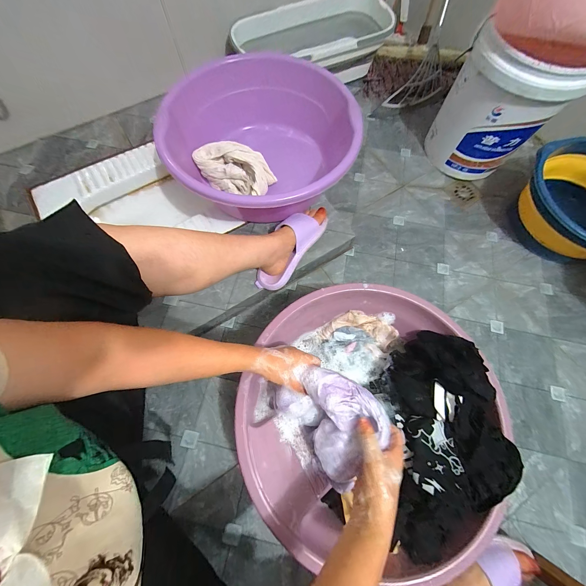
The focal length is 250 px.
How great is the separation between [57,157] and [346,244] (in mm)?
918

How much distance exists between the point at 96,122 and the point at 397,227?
1.03 m

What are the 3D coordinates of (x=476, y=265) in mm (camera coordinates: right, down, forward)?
(538, -80, 732)

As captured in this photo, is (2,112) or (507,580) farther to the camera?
(2,112)

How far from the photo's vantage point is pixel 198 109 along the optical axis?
0.71m

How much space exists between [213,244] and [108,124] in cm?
76.5

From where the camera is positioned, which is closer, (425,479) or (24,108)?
(425,479)

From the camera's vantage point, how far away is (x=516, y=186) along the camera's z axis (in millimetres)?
830

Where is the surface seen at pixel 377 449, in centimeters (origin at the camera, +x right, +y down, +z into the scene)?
(11.8, 21.9, 34.9)

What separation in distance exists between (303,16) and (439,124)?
580mm

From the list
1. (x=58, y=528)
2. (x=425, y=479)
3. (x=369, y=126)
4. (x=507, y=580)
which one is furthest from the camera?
(x=369, y=126)

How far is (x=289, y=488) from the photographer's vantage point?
0.42 m

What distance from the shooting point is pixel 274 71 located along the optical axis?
68.4 cm

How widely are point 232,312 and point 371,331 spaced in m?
0.35

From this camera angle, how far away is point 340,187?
2.686 ft

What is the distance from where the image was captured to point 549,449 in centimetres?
57.5

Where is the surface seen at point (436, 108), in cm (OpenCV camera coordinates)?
(52.6, -67.8, 91.4)

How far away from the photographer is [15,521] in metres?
0.15

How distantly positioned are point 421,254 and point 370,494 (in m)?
0.63

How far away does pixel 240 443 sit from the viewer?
1.402ft

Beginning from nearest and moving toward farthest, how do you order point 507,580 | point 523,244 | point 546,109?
1. point 507,580
2. point 546,109
3. point 523,244

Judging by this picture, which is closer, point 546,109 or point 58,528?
point 58,528

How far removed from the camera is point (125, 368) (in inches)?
11.85
